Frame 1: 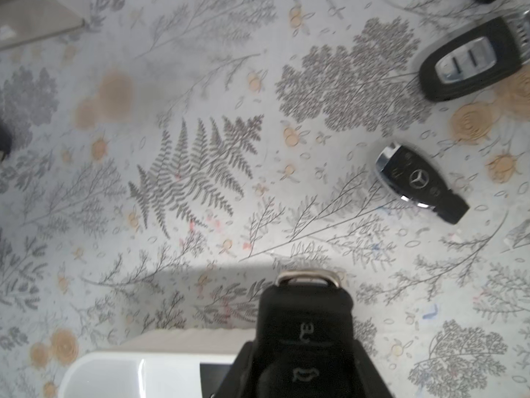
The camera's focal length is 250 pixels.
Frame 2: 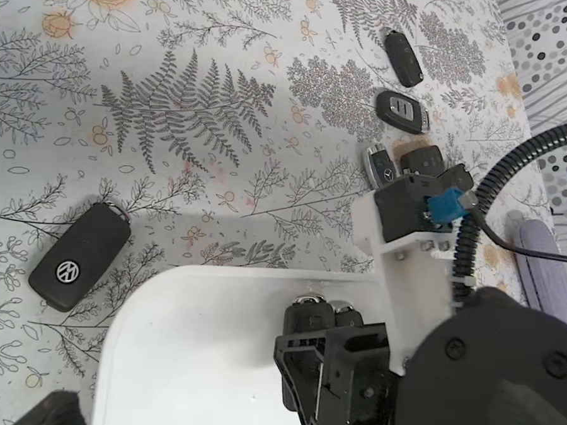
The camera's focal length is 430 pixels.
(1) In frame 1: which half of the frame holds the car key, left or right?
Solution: right
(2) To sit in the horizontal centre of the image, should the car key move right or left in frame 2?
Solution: left
